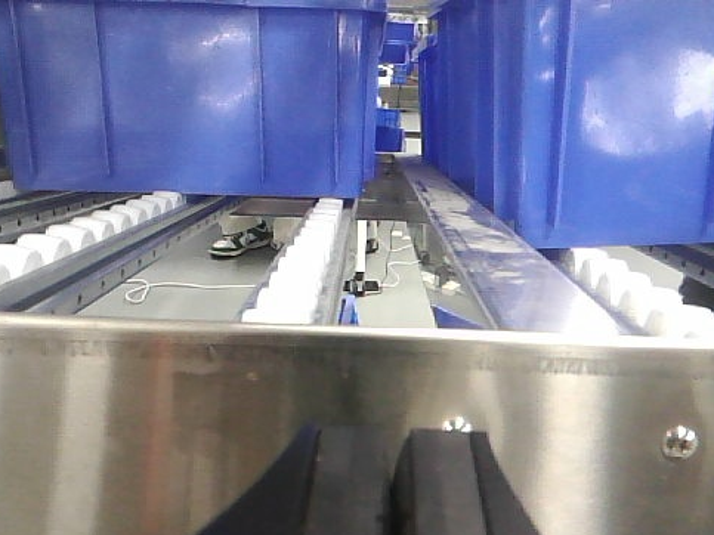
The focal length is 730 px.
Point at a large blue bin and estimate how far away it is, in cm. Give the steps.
Pixel: (212, 96)
Endpoints: (0, 98), (374, 98)
Span in the image = 374 - 0 = 374 px
Real span ~ 32.5 cm
Depth = focal length * real span / span in the image = 730 * 32.5 / 374 = 63.4 cm
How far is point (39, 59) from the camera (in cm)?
62.3
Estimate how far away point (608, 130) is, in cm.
42.6
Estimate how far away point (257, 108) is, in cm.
64.9
